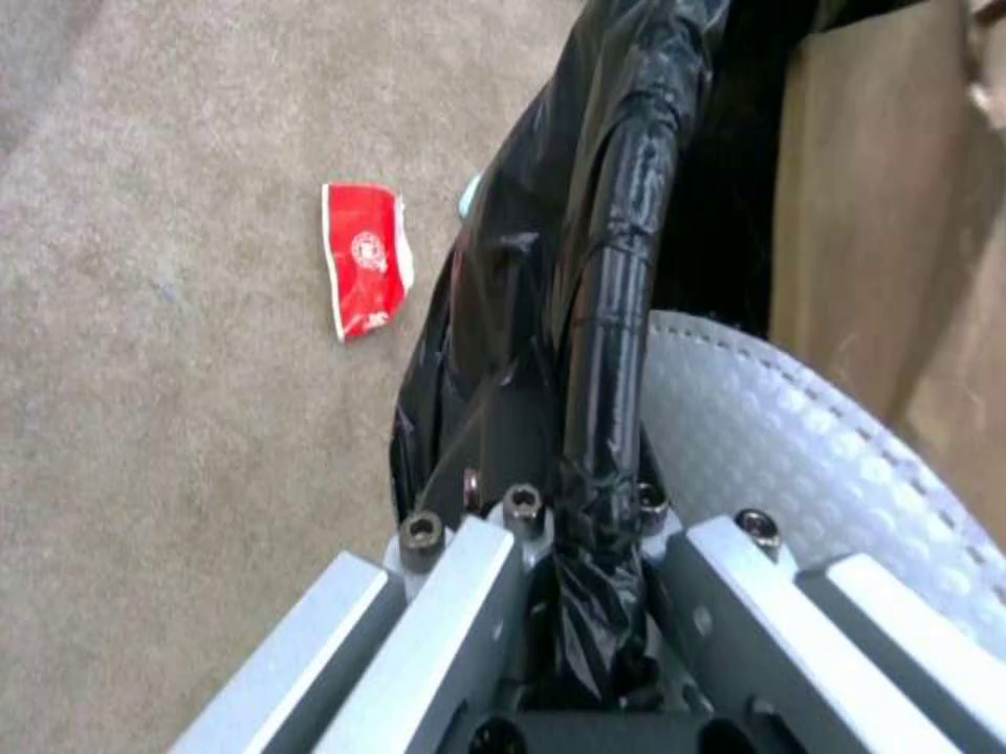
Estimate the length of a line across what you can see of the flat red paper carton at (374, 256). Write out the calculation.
True size: about 10.2 cm
Edge pixels: (327, 263), (410, 252)
Apparent size = sqrt((410 - 327)^2 + (263 - 252)^2) = 84 px
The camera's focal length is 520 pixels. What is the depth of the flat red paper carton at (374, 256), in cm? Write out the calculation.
Distance from the camera = focal length * true size / apparent size = 520 * 10.2 / 84 = 63.1 cm
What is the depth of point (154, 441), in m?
0.472
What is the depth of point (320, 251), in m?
0.630
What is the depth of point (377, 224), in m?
0.655
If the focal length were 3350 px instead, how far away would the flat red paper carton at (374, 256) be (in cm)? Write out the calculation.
Distance from the camera = focal length * true size / apparent size = 3350 * 10.2 / 84 = 406.8 cm
